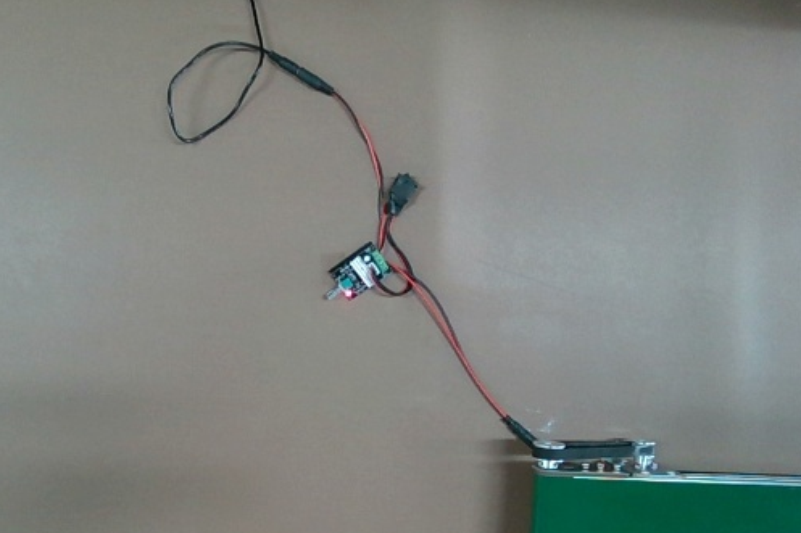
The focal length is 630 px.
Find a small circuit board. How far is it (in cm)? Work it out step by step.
Location: (363, 269)
Edge pixels: (326, 295), (383, 256)
Apparent size = √((383 − 326)² + (295 − 256)²) = 69 px
Real size ≈ 6.6 cm
Distance = focal length × real size / apparent size = 630 × 6.6 / 69 = 60.3 cm
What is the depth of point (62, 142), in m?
0.587
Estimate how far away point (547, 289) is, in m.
0.603
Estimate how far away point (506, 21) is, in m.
0.584
